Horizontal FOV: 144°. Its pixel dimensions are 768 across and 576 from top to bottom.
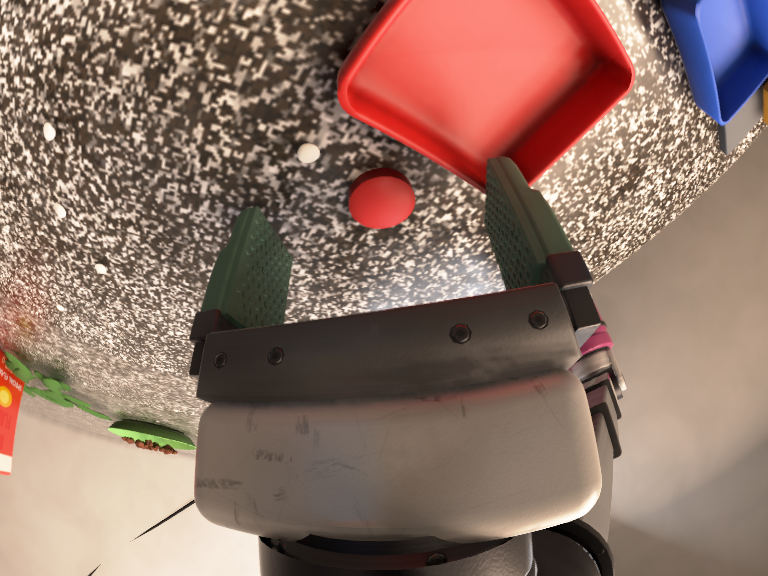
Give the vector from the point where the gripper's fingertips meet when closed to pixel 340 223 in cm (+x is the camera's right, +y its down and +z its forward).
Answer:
(-2.0, -0.2, 3.1)

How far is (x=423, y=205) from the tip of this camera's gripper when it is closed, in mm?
39

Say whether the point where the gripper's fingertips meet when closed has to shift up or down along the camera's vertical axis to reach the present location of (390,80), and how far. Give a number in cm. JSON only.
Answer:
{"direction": "up", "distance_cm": 4.6}

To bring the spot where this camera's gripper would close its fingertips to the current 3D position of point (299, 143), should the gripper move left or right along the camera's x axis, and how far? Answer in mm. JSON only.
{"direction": "left", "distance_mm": 33}

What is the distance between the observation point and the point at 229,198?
0.13 metres

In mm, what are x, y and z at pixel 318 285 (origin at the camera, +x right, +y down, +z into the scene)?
(-43, -2, 199)

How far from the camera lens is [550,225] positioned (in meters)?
0.08

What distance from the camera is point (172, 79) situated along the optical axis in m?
0.08

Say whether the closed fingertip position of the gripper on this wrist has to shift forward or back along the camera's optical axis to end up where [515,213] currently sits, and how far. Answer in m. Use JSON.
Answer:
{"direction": "back", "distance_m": 0.040}

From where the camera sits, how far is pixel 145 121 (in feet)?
0.29

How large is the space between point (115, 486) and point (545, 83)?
5.535ft

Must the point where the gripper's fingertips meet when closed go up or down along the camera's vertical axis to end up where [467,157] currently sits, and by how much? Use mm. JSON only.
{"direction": "up", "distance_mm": 27}

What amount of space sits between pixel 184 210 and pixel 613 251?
0.31 meters

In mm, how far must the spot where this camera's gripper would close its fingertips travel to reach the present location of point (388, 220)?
21

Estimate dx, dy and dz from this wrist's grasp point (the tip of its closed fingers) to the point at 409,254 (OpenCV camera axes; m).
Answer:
(0.019, 0.012, 0.059)

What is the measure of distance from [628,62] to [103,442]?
1.73 meters

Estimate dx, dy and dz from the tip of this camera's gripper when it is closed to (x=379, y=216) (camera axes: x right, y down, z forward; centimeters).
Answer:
(0.1, -0.2, 1.8)

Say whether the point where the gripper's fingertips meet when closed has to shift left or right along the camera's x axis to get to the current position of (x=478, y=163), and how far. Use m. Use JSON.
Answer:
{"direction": "right", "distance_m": 0.048}

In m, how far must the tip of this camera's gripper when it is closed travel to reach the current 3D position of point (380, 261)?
0.06

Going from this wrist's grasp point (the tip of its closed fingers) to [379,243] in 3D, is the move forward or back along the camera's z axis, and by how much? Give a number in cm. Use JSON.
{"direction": "forward", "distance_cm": 4.8}
